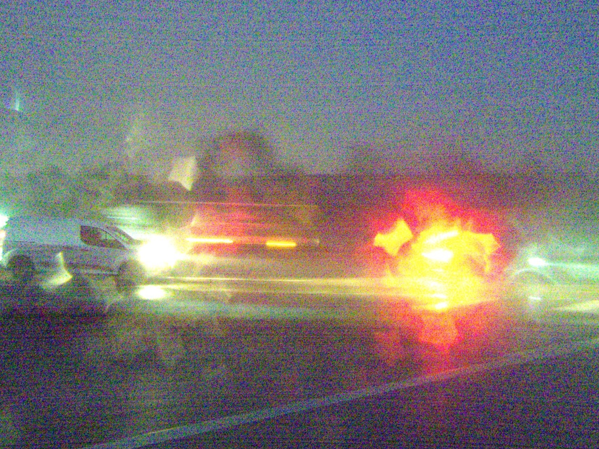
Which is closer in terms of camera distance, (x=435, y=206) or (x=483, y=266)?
(x=483, y=266)

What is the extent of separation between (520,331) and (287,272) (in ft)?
34.4

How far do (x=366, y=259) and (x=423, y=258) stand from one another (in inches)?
280

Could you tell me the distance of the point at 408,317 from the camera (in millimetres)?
7397

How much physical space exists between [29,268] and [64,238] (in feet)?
4.07

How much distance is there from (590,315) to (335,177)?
60.0 m

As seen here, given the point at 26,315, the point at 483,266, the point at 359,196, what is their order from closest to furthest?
the point at 26,315, the point at 483,266, the point at 359,196

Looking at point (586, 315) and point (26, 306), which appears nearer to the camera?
point (26, 306)

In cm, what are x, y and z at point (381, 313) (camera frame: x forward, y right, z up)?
(744, 140, -146)

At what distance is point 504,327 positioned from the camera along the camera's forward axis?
7.08 meters

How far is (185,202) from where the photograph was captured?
1389 inches

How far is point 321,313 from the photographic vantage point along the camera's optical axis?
7444 millimetres

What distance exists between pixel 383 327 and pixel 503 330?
183 cm

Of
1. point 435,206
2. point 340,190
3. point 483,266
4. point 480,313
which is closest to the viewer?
point 480,313

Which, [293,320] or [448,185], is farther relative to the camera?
[448,185]

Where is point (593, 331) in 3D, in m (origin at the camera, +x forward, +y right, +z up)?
(7.04, 4.59, -1.62)

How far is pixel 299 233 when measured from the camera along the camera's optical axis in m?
36.6

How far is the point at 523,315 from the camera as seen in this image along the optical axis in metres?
8.38

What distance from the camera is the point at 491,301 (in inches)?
400

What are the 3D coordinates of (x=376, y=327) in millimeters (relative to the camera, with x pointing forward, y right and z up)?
(6925, 1217, -1586)

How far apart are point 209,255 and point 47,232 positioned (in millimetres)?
12166

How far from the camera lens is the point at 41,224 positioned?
11.8m

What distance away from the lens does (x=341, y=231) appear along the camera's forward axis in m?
59.8
